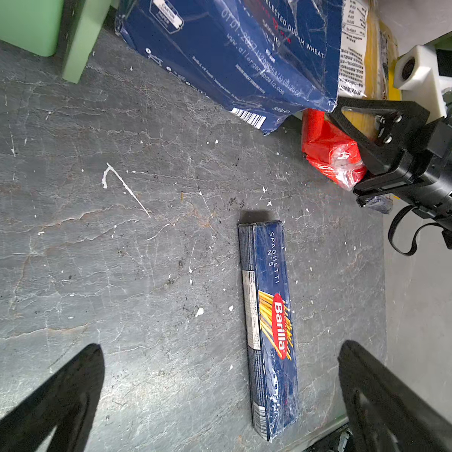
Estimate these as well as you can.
In a left-to-right mirrored copy of this picture, which half holds the red pack: right or left?
=> left
If the image were mistakenly rotated 180 degrees, which side of centre would the red pack land on, right or left?
=> left
